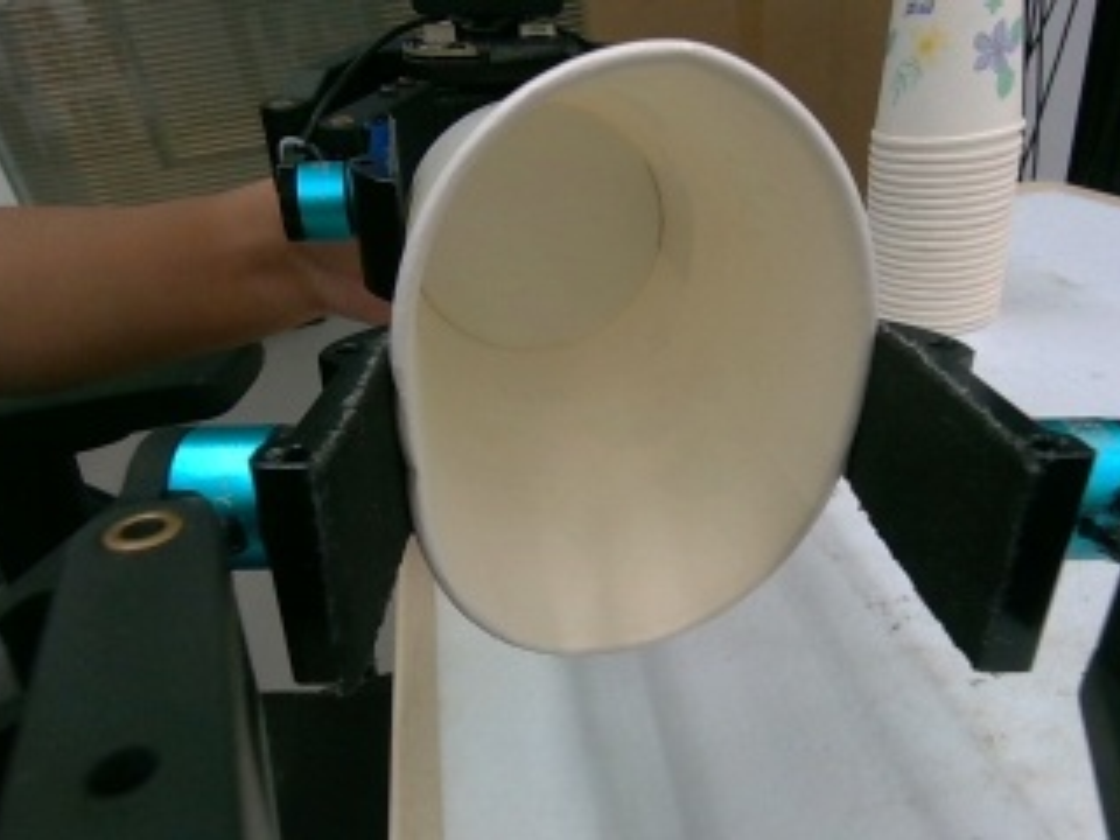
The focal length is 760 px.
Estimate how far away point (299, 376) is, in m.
2.066
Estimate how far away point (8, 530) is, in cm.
41.6
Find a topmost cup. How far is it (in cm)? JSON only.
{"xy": [950, 75], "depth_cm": 35.0}
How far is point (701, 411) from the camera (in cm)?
14.3
